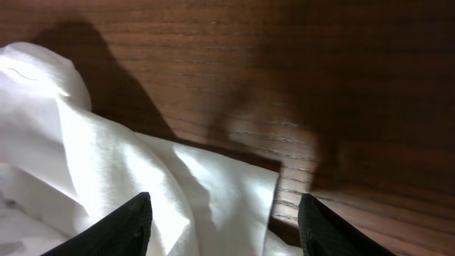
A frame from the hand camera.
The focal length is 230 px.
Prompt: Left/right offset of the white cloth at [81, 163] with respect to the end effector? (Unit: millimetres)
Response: That's 71mm to the left.

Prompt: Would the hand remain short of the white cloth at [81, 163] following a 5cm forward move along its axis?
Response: No

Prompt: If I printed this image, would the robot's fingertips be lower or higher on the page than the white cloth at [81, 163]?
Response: The robot's fingertips are lower in the image.

